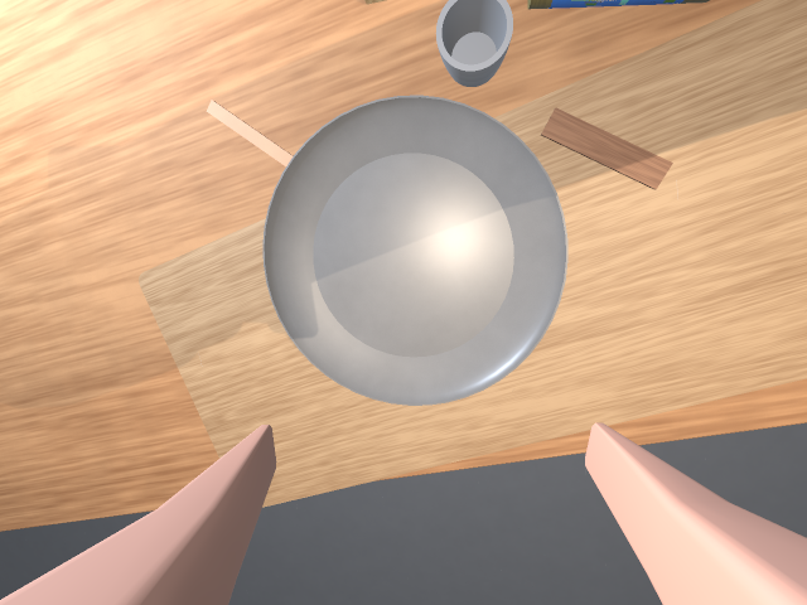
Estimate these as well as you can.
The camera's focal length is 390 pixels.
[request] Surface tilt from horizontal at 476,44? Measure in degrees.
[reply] 0
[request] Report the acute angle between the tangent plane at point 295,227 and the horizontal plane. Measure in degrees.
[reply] 25
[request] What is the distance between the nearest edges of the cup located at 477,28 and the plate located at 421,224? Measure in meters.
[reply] 0.016
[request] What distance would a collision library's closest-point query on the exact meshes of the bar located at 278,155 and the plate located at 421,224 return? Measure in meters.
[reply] 0.019
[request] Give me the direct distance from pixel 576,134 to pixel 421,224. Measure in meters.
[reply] 0.146
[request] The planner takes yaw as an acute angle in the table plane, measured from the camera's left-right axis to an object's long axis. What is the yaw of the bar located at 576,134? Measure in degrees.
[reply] 26
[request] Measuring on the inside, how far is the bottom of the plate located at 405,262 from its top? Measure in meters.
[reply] 0.022
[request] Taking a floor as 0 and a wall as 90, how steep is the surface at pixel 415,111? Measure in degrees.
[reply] 33
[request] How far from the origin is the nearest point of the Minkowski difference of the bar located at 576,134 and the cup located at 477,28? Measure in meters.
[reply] 0.055
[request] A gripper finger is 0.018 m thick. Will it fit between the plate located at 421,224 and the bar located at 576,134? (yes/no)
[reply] Yes
